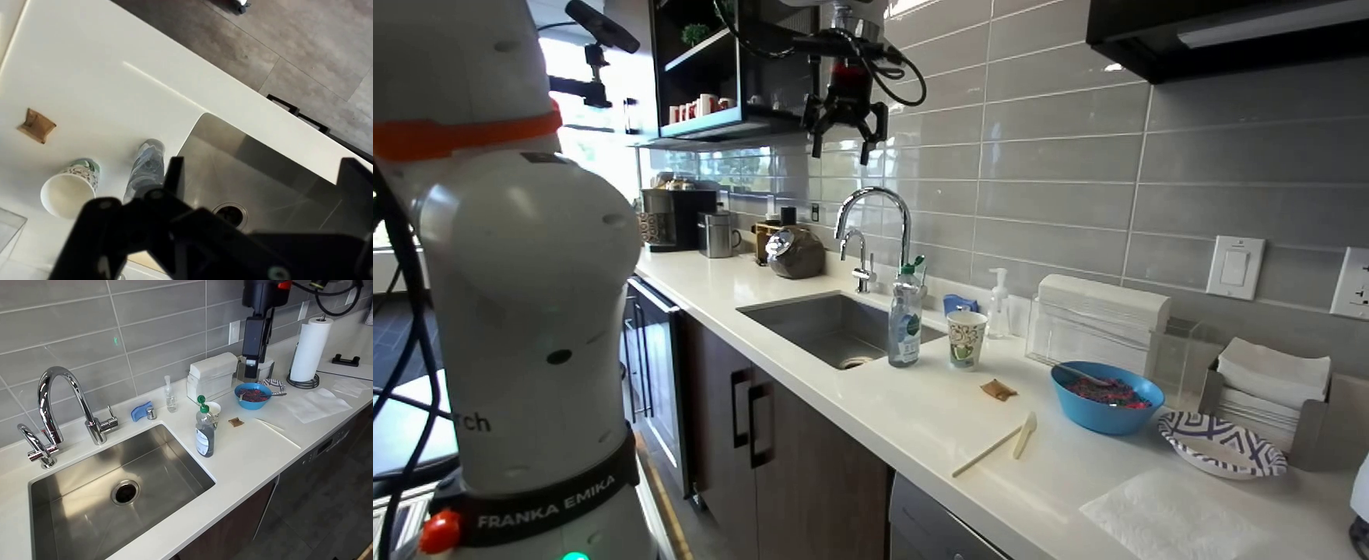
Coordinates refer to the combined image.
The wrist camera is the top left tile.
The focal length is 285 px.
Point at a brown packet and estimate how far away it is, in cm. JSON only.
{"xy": [37, 126], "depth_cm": 54.4}
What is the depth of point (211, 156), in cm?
80.1
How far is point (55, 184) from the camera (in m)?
0.504
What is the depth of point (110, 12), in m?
0.504
